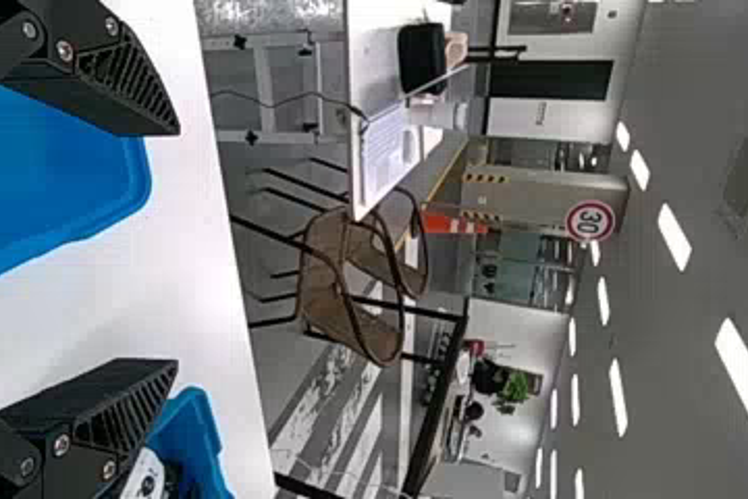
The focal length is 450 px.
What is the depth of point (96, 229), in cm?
33.5
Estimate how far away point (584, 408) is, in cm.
750.9
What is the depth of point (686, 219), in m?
4.608
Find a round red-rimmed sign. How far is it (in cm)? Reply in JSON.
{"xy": [589, 221], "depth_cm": 458.8}
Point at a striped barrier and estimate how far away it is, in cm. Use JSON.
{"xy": [487, 179], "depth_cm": 801.7}
